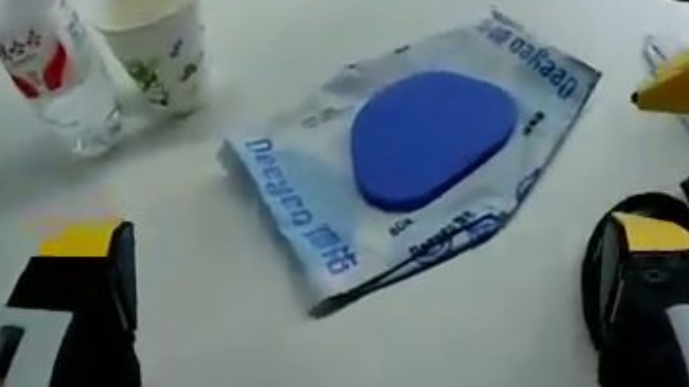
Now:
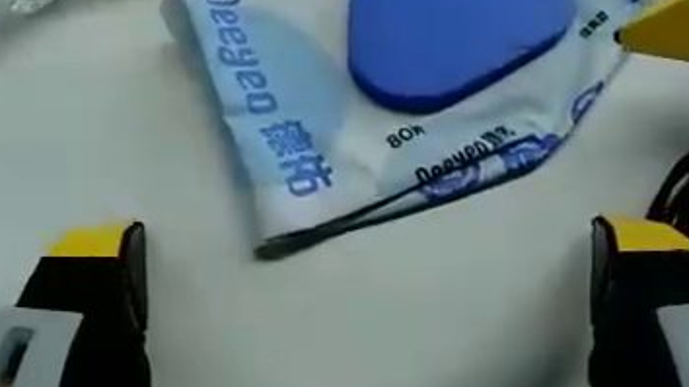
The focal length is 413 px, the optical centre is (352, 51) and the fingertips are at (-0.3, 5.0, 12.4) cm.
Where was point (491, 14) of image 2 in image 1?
[452, 130]
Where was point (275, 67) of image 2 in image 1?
[306, 191]
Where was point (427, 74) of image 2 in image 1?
[411, 182]
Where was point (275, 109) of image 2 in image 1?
[311, 220]
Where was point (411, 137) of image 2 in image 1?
[404, 227]
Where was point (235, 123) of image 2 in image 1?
[287, 232]
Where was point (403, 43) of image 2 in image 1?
[393, 162]
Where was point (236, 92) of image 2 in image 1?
[283, 212]
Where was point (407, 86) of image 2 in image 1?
[399, 193]
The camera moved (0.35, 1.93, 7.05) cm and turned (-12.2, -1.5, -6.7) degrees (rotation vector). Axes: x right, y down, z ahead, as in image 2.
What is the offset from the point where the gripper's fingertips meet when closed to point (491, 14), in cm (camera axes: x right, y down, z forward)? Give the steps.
In image 1: (452, 130)
Lens distortion: too large to triangulate
Depth ≈ 16.1 cm
Right of the camera ≈ 5.6 cm
Down from the camera ≈ -1.5 cm
From the fingertips = (right, down, depth) - fingertips = (5.6, -1.5, 16.1) - (-0.3, 5.0, 12.4) = (5.9, -6.5, 3.7) cm
Between the fingers? no
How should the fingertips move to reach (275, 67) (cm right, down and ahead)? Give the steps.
In image 1: (306, 191)
Lens distortion: too large to triangulate
Depth ≈ 14.7 cm
Right of the camera = (x - centre x) · depth / focal length = (275 - 352) · 14.7 / 413 = -2.7 cm
Down from the camera = (y - centre y) · depth / focal length = (67 - 51) · 14.7 / 413 = 0.6 cm
From the fingertips = (right, down, depth) - fingertips = (-2.7, 0.6, 14.7) - (-0.3, 5.0, 12.4) = (-2.4, -4.4, 2.3) cm
Between the fingers? no
